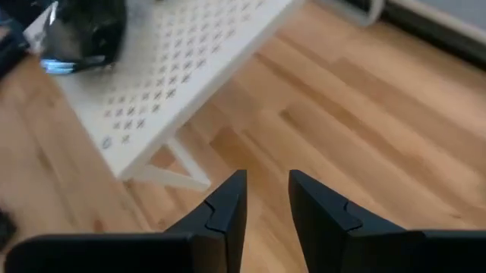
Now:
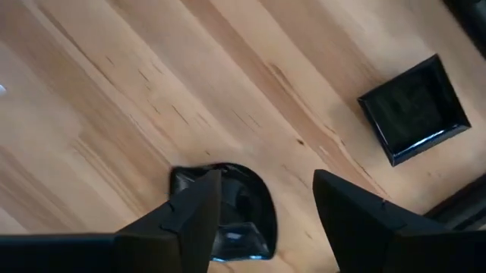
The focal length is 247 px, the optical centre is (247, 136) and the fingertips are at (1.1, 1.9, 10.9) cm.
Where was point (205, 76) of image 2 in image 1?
[362, 168]
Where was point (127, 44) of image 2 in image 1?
[302, 151]
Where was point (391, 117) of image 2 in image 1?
out of view
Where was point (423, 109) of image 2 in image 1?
out of view
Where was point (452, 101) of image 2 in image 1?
out of view
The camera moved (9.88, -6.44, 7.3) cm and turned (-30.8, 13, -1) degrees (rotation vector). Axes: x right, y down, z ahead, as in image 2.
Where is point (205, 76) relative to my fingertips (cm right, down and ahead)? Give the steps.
Match in image 1: (362, 168)
Lens distortion: small
Corrected for the turn = (362, 168) rotated by (30.8, -13, 1) degrees = (305, 33)
Parallax in x = 305 - 205 = 100 px
Pixels from centre = 305 - 247 = 58 px
Depth = (focal length · move right - pixels from centre · move ahead) / parallax = (247 · 9.88 - 58 · 7.3) / 100 = (2440.36 - 423.4) / 100 = 2016.96 / 100 = 20.2 cm
Right of the camera = (x - centre x) · depth / focal length = (205 - 247) · 20.2 / 247 = -3.4 cm
Down from the camera = (y - centre y) · depth / focal length = (76 - 136) · 20.2 / 247 = -4.9 cm
Offset = (right, down, depth) - fingertips = (-3.4, -4.9, 20.2) - (1.1, 1.9, 10.9) = (-4.5, -6.8, 9.3) cm
Would the fingertips close on that exact spot? no
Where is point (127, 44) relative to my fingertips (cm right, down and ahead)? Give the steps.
Match in image 1: (302, 151)
Lens distortion: small
Corrected for the turn = (302, 151) rotated by (30.8, -13, 1) degrees = (248, 10)
Parallax in x = 248 - 127 = 121 px
Pixels from centre = 248 - 247 = 1 px
Depth = (focal length · move right - pixels from centre · move ahead) / parallax = (247 · 9.88 - 1 · 7.3) / 121 = (2440.36 - 7.3) / 121 = 2433.06 / 121 = 20.1 cm
Right of the camera ≈ -9.9 cm
Down from the camera ≈ -7.6 cm
Offset = (right, down, depth) - fingertips = (-9.9, -7.6, 20.1) - (1.1, 1.9, 10.9) = (-11.0, -9.5, 9.2) cm
Would the fingertips close on that exact spot? no
